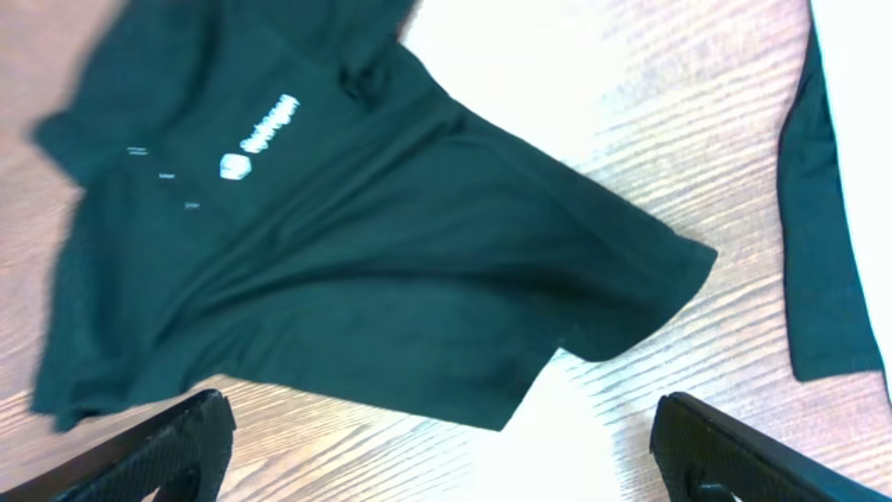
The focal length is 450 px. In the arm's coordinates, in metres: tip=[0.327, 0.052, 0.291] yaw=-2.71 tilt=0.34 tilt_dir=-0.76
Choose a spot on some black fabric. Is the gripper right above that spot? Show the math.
Black fabric: pixel (834, 349)
Going straight down, the gripper lands at: (489, 250)
Offset right in the image ~ 0.271 m
Offset up in the image ~ -0.071 m
Image right, in the arm's axes = (cos(yaw), sin(yaw)) = (cos(-2.71), sin(-2.71)) = (-0.908, -0.418)
Image up, in the arm's axes = (-sin(yaw), cos(yaw)) = (0.418, -0.908)
Move = offset right * image right + offset up * image up = 0.271 * (-0.908, -0.418) + (-0.071) * (0.418, -0.908) = (-0.276, -0.049) m
Goal = tip + move = (0.327, 0.052) + (-0.276, -0.049) = (0.051, 0.003) m
Distance to move = sqrt((-0.276)**2 + (-0.049)**2) = 0.280 m
Lined up (within 0.02 m)? 0.280 >= 0.02, so no
